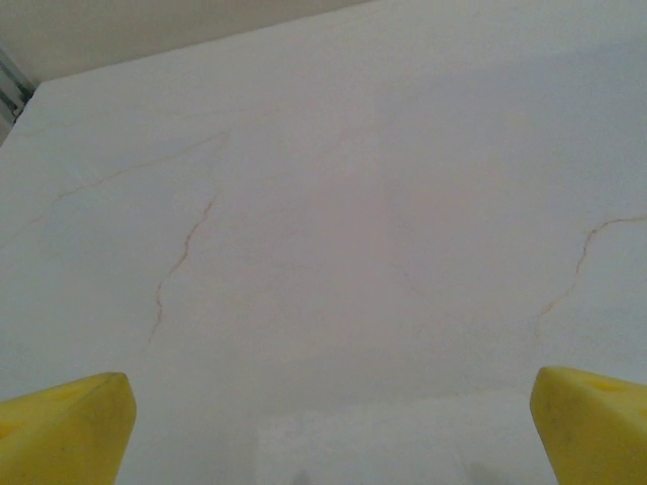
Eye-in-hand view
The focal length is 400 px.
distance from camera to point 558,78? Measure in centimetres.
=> Estimated at 25.7 cm.
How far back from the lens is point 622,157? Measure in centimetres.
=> It's roughly 21.0 cm from the lens.
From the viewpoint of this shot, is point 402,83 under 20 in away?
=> Yes
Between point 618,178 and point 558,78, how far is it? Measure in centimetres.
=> Around 9.2 cm, point to point.
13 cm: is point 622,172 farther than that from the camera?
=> Yes
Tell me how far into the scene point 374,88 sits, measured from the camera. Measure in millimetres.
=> It's 288 mm away.
